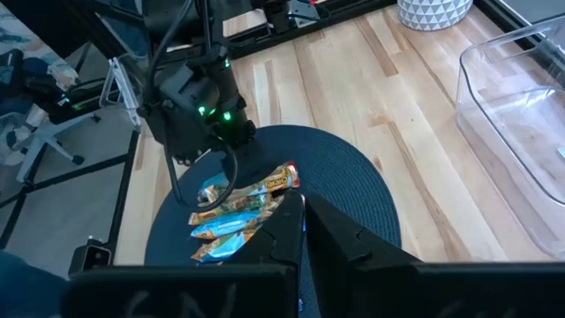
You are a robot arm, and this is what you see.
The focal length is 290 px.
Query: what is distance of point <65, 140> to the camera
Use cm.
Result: 221.0 cm.
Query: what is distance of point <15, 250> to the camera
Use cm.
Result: 171.9 cm.
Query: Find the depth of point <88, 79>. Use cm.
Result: 271.1 cm.
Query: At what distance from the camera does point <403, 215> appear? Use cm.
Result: 37.6 cm.
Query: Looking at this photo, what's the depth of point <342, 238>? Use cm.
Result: 6.9 cm.
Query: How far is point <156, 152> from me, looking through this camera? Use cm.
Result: 58.1 cm.
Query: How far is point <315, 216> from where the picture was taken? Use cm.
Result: 8.6 cm.
